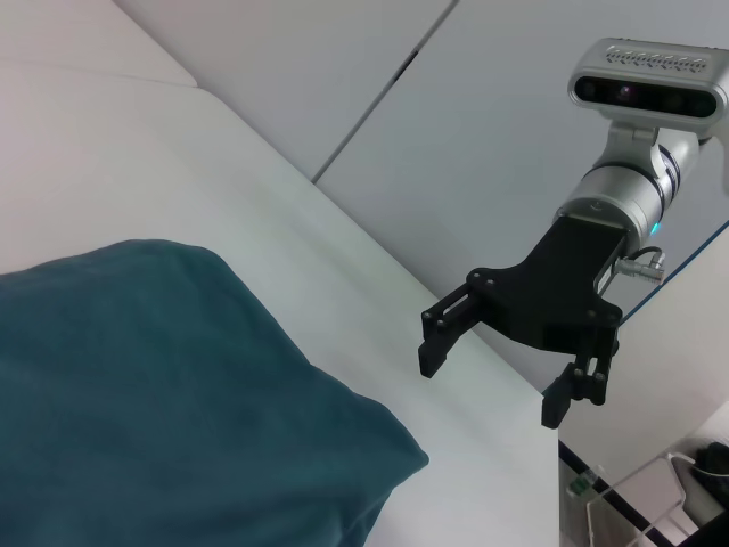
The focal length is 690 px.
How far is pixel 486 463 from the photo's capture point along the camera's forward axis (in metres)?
0.567

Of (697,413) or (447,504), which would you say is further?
(697,413)

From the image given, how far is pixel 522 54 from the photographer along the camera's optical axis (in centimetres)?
75.5

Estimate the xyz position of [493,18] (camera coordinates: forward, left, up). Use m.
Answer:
(0.757, -0.148, 0.280)

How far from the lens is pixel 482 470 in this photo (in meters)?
0.550

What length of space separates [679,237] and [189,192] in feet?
1.706

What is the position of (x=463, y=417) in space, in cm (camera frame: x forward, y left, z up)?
(60.5, -9.2, -12.2)

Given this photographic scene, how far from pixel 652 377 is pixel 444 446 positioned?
2017 mm

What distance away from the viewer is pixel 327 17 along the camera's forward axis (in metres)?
0.809

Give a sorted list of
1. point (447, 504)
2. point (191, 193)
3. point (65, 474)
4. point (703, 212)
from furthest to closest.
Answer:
point (703, 212) > point (191, 193) > point (447, 504) > point (65, 474)

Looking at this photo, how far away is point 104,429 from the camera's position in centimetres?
31.2

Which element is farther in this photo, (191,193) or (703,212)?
(703,212)

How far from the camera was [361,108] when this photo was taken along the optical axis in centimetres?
82.0

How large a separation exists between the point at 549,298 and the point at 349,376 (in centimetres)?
18.3

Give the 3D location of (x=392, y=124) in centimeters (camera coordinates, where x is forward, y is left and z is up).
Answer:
(81.2, -4.2, 17.9)

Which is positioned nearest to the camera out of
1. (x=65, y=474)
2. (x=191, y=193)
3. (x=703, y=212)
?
(x=65, y=474)

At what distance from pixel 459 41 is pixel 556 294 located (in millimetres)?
463

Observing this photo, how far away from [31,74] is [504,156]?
0.481 m

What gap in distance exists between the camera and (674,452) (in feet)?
7.801

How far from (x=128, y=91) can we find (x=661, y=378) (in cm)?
211.5

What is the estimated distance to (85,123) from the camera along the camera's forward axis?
557 millimetres

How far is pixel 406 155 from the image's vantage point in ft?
2.674

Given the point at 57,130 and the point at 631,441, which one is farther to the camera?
the point at 631,441
